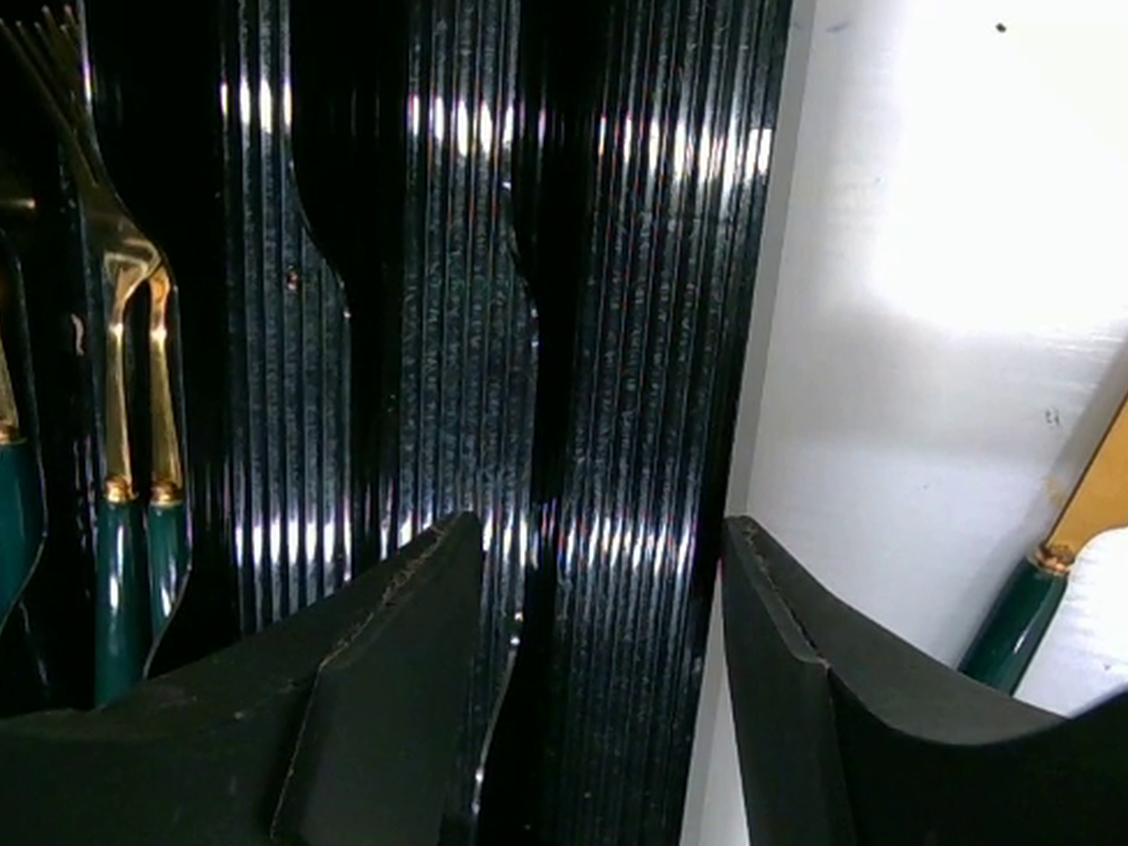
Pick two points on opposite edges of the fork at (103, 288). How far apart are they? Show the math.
Real size ≈ 14.9 cm
Opposite edges: (64, 14), (154, 634)
Apparent size = √((154 - 64)² + (634 - 14)²) = 626 px
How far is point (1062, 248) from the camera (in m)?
0.171
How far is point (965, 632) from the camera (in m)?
0.195
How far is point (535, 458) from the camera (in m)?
0.198
